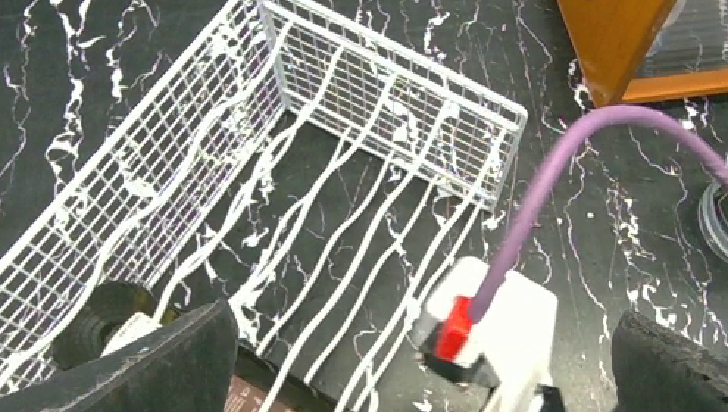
How far back from the lens is the spot at (244, 161), in centimetres? Answer: Around 53.9 cm
What distance separates the spot at (664, 384) from the spot at (322, 200), in centimetres? Answer: Around 42.3 cm
How far back from the lens is the spot at (721, 200), in centimetres? Answer: Around 46.3 cm
Hey, which is nearer the camera, the spot at (664, 384) or the spot at (66, 290)? Answer: The spot at (664, 384)
Camera distance of the spot at (624, 305), in centimetres? Answer: Around 47.5 cm
From the camera, how far is the spot at (322, 200), in centimetres? Answer: Around 52.1 cm
Tell me how far into the scene the spot at (680, 218) sits, measured from the camera. Measure in centimetres. Answer: Around 50.5 cm
